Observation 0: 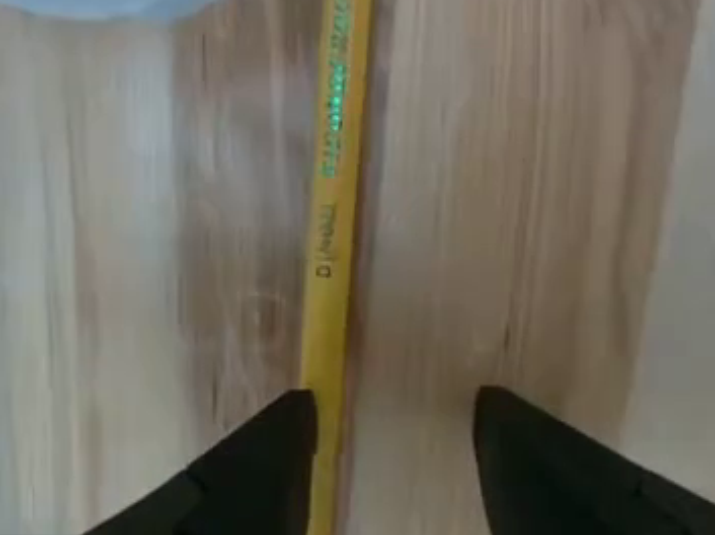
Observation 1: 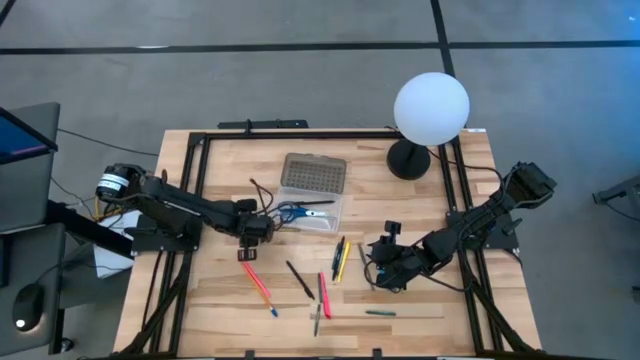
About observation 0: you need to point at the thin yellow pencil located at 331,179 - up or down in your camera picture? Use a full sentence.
To face the thin yellow pencil located at 331,179 head-on, the arm should shift in its camera frame up.

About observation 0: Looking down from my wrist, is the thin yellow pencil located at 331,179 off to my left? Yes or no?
yes

